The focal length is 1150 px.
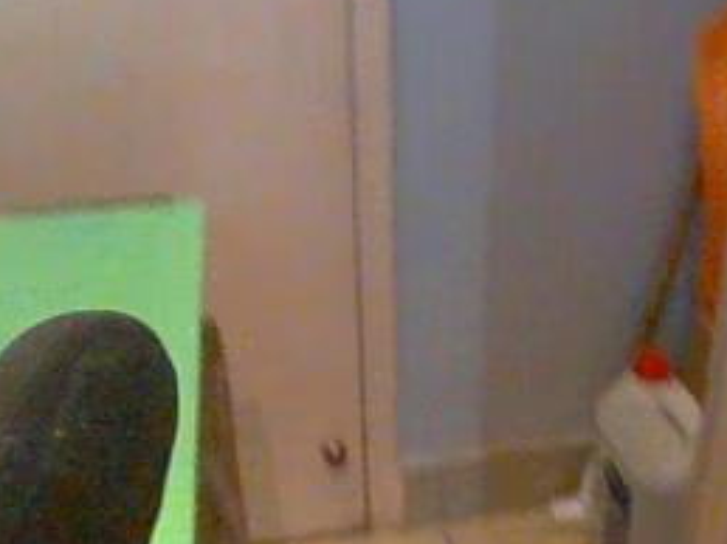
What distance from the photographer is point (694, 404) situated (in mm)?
1039

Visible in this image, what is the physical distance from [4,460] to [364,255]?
102.8cm

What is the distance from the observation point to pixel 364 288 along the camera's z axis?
1116 millimetres

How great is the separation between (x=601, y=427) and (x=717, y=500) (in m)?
0.201

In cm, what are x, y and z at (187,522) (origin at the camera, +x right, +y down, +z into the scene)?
(-8.2, 11.8, 54.1)

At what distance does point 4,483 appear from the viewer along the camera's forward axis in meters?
0.072

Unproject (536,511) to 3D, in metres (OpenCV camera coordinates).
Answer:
(0.189, 0.260, 1.219)

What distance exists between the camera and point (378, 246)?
1.098 meters

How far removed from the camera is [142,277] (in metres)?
0.780

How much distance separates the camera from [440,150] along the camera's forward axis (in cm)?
107.8

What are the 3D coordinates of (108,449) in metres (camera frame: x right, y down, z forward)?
(-0.019, 0.013, 0.086)

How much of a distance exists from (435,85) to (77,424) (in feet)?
3.247

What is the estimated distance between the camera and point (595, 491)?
3.776 feet

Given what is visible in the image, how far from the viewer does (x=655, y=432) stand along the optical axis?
3.447 ft

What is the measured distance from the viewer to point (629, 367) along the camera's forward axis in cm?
120.5
